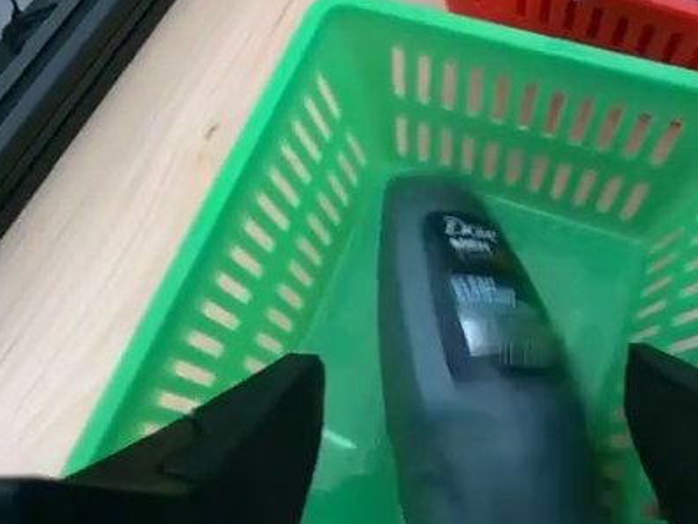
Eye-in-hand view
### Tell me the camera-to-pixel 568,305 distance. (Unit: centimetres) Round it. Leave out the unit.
16

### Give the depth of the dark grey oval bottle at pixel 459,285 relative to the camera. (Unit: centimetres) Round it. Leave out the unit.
12

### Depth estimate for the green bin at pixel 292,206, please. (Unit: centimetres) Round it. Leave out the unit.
15

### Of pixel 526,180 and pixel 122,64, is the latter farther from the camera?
Yes

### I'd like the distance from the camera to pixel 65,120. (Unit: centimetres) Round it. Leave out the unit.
21

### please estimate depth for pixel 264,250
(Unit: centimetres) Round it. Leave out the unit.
14

